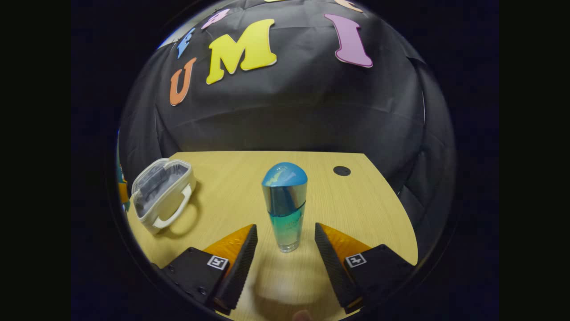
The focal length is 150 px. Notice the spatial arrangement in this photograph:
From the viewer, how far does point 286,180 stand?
0.107 meters

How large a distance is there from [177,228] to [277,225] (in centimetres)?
28.0

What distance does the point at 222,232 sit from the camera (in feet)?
0.757

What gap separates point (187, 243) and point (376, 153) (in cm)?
75.9

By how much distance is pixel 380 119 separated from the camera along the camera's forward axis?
0.455 meters

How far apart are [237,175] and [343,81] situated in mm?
518

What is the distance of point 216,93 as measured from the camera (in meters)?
0.491

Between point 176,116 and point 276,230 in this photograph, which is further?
point 176,116

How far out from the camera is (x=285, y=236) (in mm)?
148

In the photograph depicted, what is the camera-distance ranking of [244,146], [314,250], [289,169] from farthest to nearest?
[244,146] > [314,250] > [289,169]

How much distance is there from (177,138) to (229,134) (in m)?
0.494

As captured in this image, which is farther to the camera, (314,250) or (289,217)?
(314,250)

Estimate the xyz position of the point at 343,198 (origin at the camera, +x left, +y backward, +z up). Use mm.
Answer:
(-137, -304, -96)

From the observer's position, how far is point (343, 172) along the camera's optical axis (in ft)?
1.336

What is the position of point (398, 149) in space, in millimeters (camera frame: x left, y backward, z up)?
(-556, -525, 76)

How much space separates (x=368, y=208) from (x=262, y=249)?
0.243m

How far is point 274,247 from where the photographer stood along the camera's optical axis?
0.668 ft

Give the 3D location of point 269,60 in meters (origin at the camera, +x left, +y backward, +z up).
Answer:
(0.061, -0.375, 0.424)

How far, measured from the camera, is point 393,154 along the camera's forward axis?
0.543 metres

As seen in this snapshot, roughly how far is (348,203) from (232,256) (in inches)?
11.10

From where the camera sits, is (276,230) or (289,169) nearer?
(289,169)

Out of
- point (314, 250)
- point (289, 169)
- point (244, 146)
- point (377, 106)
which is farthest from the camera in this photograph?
point (244, 146)

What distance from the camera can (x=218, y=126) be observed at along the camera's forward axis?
0.578 m
